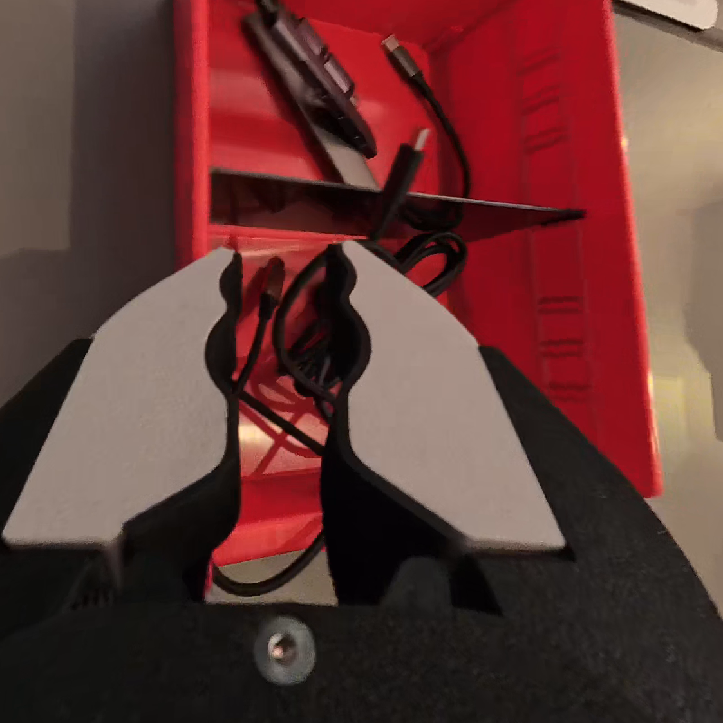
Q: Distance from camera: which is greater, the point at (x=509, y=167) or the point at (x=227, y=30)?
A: Looks like the point at (x=509, y=167).
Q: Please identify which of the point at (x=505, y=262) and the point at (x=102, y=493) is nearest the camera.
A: Pretty sure it's the point at (x=102, y=493).
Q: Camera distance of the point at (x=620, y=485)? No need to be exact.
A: Looks like 8 centimetres.
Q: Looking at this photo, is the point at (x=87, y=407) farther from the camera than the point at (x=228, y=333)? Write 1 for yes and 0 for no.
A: 0
